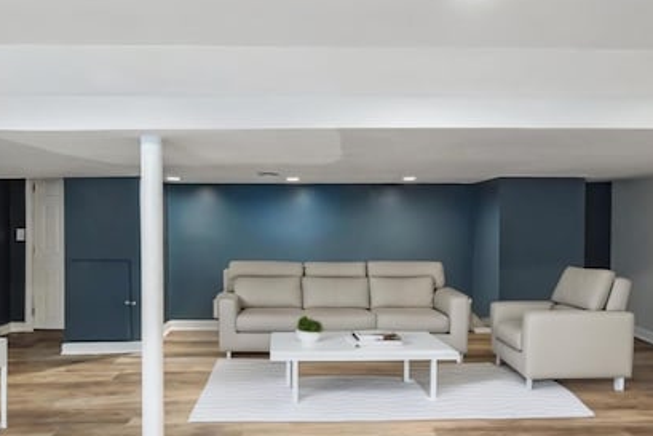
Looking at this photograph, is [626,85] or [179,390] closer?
[626,85]

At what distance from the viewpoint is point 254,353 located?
20.1 ft

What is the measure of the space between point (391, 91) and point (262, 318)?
3.57 m

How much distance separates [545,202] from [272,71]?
4721mm

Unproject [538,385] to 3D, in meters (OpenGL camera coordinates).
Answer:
(1.71, -1.35, -4.88)

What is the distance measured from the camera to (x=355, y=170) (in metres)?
5.55

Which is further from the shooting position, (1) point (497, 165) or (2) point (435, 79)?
(1) point (497, 165)

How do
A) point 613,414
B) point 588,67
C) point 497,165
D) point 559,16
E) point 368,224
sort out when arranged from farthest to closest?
point 368,224 → point 497,165 → point 613,414 → point 588,67 → point 559,16

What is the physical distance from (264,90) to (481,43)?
0.99 metres

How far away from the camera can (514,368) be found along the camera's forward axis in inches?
198

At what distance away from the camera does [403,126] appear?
114 inches

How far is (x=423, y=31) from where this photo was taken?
2.40 m

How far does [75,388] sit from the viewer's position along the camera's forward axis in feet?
16.1

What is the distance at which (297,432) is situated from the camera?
3892 millimetres

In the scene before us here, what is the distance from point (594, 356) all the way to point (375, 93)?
3.08 metres

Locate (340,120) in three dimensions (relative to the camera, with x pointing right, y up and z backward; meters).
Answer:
(0.07, 0.46, -2.90)

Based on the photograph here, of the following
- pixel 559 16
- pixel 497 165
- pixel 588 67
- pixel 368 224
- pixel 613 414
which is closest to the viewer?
pixel 559 16

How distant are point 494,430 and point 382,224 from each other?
3960 mm

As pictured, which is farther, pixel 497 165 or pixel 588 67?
pixel 497 165

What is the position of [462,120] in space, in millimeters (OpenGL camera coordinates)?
(646, 462, -2914)

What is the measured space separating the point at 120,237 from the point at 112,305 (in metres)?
0.70

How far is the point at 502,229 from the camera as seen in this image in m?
6.62

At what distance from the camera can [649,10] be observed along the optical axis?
2.19 meters
